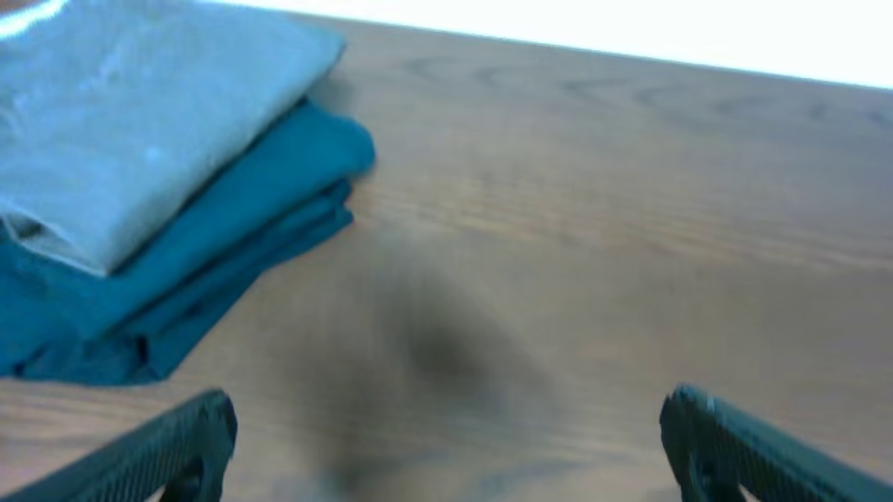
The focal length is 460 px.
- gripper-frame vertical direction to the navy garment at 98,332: Down.
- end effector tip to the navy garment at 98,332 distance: 10.5 in.
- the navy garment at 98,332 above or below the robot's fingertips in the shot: Above.
